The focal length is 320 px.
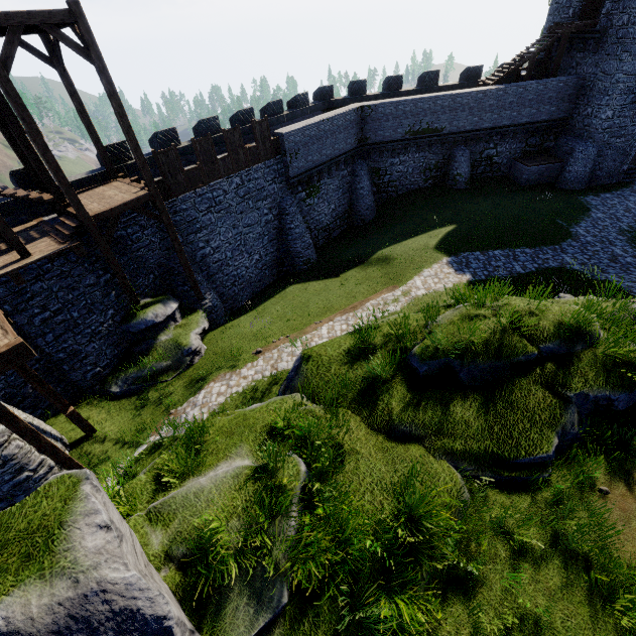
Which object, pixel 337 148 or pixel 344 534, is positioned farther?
pixel 337 148

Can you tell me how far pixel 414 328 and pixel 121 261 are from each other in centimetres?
1380

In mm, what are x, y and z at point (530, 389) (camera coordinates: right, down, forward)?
(4344, 1462, 6575)

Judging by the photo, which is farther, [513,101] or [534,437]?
[513,101]

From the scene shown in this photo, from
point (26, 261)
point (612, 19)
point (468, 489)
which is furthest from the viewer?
point (612, 19)

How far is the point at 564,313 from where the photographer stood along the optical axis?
7043 mm

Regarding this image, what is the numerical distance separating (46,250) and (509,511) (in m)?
16.4

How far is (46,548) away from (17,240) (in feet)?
42.2

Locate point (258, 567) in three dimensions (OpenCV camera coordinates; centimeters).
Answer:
(-87, 362, 466)

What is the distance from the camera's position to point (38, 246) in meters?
12.7

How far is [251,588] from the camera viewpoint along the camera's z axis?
4.53 metres

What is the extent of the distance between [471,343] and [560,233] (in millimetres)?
18458

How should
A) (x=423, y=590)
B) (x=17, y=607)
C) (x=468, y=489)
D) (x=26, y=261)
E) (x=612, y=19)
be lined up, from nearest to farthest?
(x=17, y=607), (x=423, y=590), (x=468, y=489), (x=26, y=261), (x=612, y=19)

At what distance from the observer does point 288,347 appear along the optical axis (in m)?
15.0

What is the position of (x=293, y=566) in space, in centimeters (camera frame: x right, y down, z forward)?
(-37, 379, 490)

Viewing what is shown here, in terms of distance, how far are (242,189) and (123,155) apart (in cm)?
620

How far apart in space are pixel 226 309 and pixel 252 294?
9.71 ft

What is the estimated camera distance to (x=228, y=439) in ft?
21.5

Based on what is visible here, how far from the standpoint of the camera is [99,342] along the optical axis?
14.2 metres

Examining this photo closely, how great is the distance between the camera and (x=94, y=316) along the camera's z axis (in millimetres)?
13967

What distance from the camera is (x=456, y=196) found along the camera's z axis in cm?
2622

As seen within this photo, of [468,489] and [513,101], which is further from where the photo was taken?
[513,101]

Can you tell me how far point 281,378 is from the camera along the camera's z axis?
13596mm
